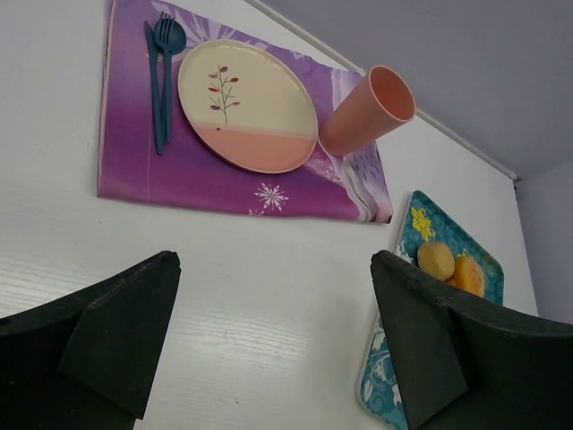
**Could you check if the spot at pixel (x=228, y=98) is closer to the camera than 100 cm? Yes or no?**
Yes

**Could you check if the spot at pixel (x=132, y=337) is closer to the camera than 20 cm? Yes or no?**
Yes

**Could you check if the spot at pixel (x=225, y=44) is closer to the camera than 20 cm? Yes or no?**
No

